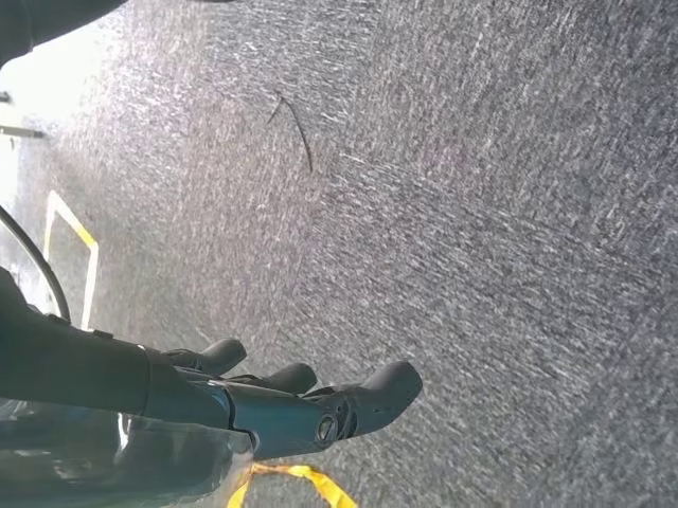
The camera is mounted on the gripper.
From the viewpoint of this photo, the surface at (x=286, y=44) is 0.885 m away.
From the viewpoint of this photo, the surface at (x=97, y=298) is 1.632 m away.
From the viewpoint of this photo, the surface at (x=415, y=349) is 0.718 m away.
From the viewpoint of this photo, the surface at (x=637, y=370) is 0.532 m away.
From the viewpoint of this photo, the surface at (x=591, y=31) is 0.551 m away.
